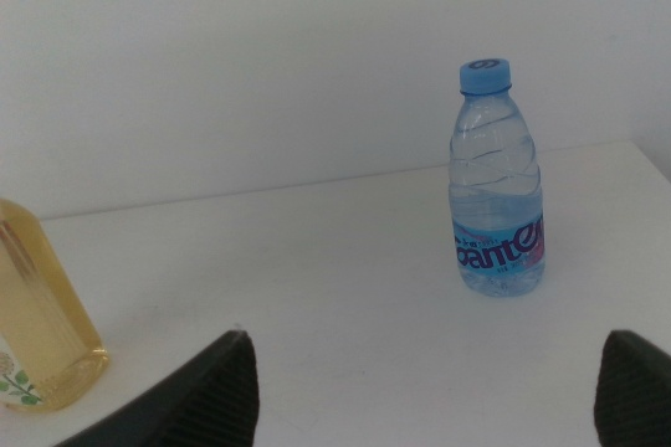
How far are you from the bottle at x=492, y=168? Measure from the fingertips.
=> 10.4 inches
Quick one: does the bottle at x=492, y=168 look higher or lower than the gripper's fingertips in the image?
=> higher
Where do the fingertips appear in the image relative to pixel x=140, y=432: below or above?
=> above
